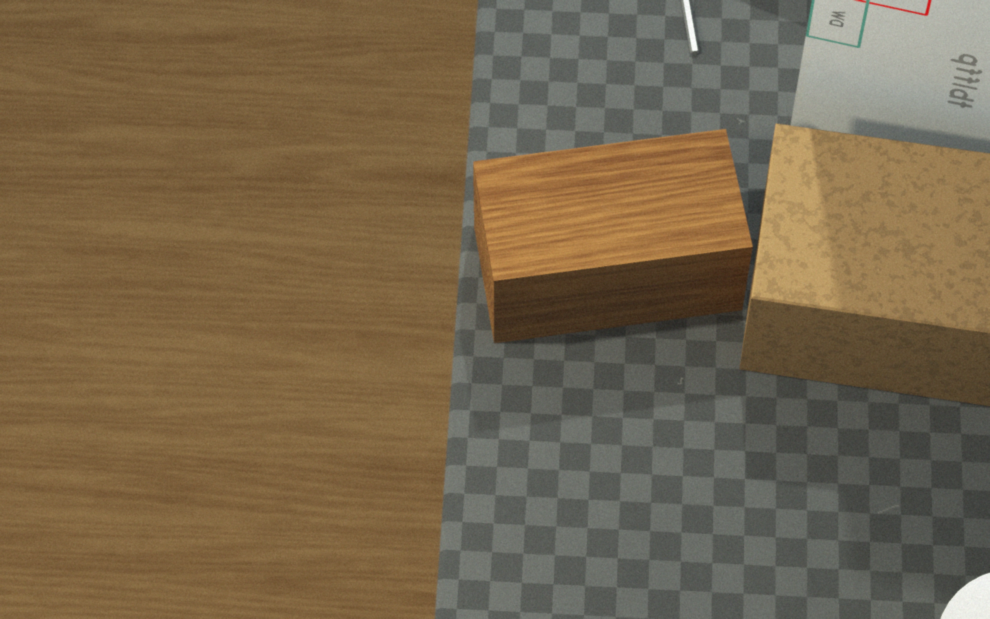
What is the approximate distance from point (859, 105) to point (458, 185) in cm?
111.4

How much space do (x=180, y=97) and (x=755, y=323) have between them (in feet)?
4.085

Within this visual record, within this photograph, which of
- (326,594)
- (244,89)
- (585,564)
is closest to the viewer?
(585,564)

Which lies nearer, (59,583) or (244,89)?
(59,583)

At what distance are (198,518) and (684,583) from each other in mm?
1054

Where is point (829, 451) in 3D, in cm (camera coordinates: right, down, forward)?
(12.6, 5.3, 102.9)

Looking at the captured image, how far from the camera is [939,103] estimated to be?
1039 millimetres

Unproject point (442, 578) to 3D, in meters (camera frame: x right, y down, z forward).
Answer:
(-0.019, 0.099, 1.004)

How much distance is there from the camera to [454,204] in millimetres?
2146

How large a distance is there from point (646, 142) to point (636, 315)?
66 millimetres

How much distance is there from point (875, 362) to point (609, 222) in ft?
0.369

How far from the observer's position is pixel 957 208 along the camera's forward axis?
1.014 meters

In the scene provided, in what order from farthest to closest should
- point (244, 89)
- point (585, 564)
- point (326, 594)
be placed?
point (244, 89) → point (326, 594) → point (585, 564)

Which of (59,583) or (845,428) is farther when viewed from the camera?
(59,583)

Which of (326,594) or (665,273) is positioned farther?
(326,594)

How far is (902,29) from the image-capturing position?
1.005 m

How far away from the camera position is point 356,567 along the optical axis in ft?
6.551

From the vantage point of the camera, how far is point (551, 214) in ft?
3.355

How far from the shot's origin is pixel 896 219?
3.320 ft

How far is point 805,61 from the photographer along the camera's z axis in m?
1.039

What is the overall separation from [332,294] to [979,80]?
44.57 inches

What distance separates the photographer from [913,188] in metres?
1.018

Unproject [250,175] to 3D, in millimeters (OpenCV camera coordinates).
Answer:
(-192, -106, 2159)
